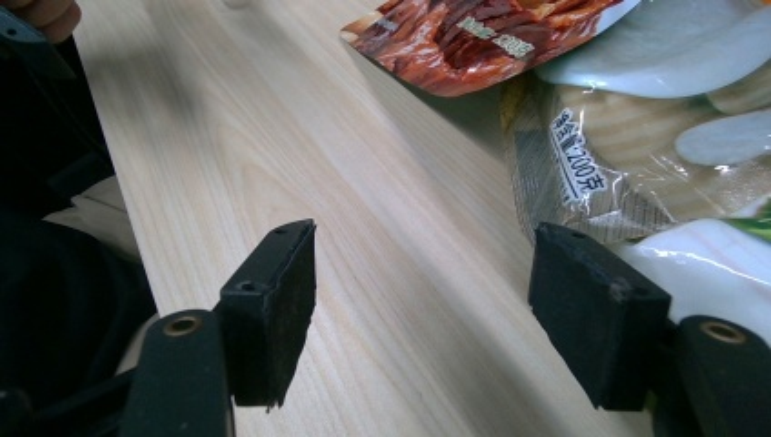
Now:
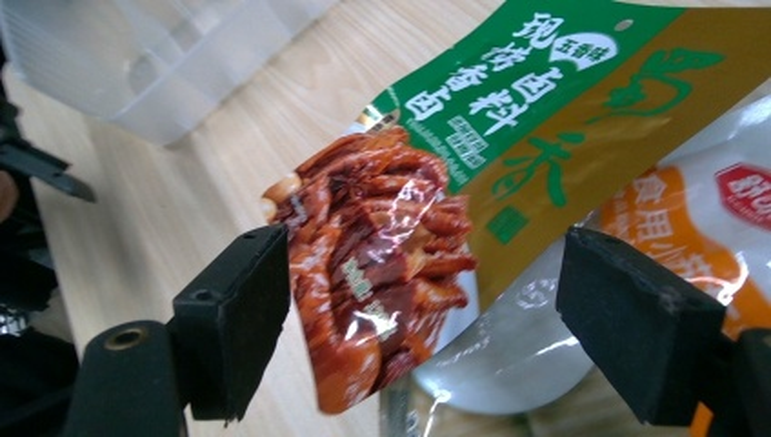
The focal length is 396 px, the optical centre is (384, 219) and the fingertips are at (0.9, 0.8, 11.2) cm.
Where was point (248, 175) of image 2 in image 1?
[323, 19]
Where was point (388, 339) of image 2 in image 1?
[525, 55]
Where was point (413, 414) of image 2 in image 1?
[565, 111]
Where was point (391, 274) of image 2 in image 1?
[517, 21]
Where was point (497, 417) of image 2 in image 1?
[673, 100]
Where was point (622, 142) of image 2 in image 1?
out of view
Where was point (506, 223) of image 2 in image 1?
out of view
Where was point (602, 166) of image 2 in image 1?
out of view
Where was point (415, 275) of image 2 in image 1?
[547, 16]
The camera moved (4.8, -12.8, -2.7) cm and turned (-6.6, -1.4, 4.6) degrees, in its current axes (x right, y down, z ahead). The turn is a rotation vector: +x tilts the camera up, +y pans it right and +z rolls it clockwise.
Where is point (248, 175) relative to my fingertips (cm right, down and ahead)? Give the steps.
Match in image 1: (323, 19)
Lens distortion: small
Without the rotation = (323, 19) rotated by (6.6, 1.4, -4.6) degrees = (310, -35)
Parallax in y = -35 - 175 = -210 px
Pixels from centre = -35 - 219 = -254 px
Depth = (focal length * move down - pixels from centre * move ahead) / parallax = (396 * (-12.8) - (-254) * (-2.7)) / (-210) = (-5068.8 - 685.8) / (-210) = -5754.6 / (-210) = 27.4 cm
Right of the camera = (x - centre x) * depth / focal length = (248 - 384) * 27.4 / 396 = -9.4 cm
Down from the camera = (y - centre y) * depth / focal length = (175 - 219) * 27.4 / 396 = -3.0 cm
Offset = (right, down, depth) - fingertips = (-9.4, -3.0, 27.4) - (0.9, 0.8, 11.2) = (-10.3, -3.8, 16.2) cm
Would the fingertips close on that exact spot? no
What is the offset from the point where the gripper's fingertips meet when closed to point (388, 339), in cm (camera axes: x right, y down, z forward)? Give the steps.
Match in image 1: (525, 55)
Lens distortion: small
Without the rotation = (525, 55) rotated by (6.6, 1.4, -4.6) degrees = (528, -15)
Parallax in y = -15 - 339 = -354 px
Pixels from centre = -15 - 219 = -234 px
Depth = (focal length * move down - pixels from centre * move ahead) / parallax = (396 * (-12.8) - (-234) * (-2.7)) / (-354) = (-5068.8 - 631.8) / (-354) = -5700.6 / (-354) = 16.1 cm
Right of the camera = (x - centre x) * depth / focal length = (388 - 384) * 16.1 / 396 = 0.2 cm
Down from the camera = (y - centre y) * depth / focal length = (339 - 219) * 16.1 / 396 = 4.9 cm
Offset = (right, down, depth) - fingertips = (0.2, 4.9, 16.1) - (0.9, 0.8, 11.2) = (-0.7, 4.1, 4.9) cm
Would the fingertips close on that exact spot? no
